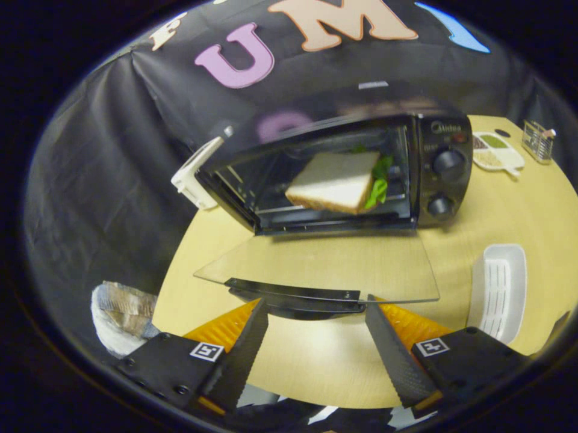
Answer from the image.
How do the black toaster oven at 443,183 and the spot at 362,97 compare, which is closer to the camera? Use a full sentence.
Between the spot at 362,97 and the black toaster oven at 443,183, the nearer to the camera turns out to be the black toaster oven at 443,183.
is the spot at 331,228 nearer to camera compared to the spot at 352,365
No
Depth-wise, the spot at 231,226 or the spot at 366,97: which comes first? Use a full sentence.
In the comparison between the spot at 231,226 and the spot at 366,97, the closer to the camera is the spot at 366,97.
What is the depth value of the spot at 235,159? In millimeters, please. A rough figure will do. Tell me briefly.
The depth at the spot at 235,159 is 224mm.
